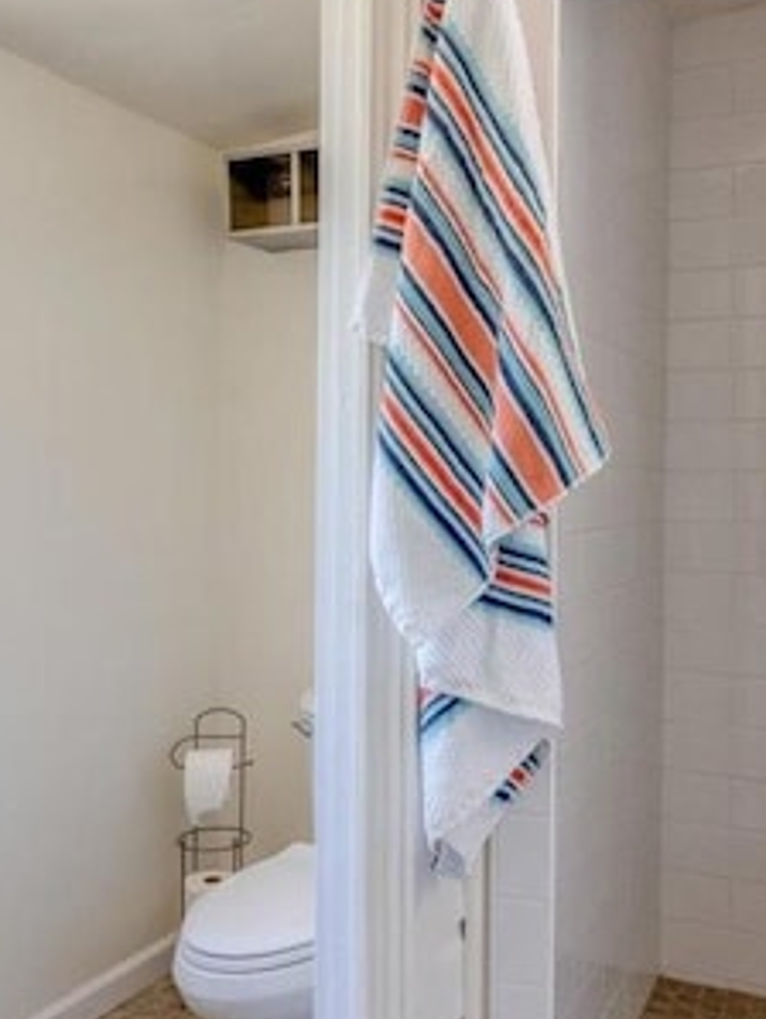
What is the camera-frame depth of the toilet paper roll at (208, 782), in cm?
229.9
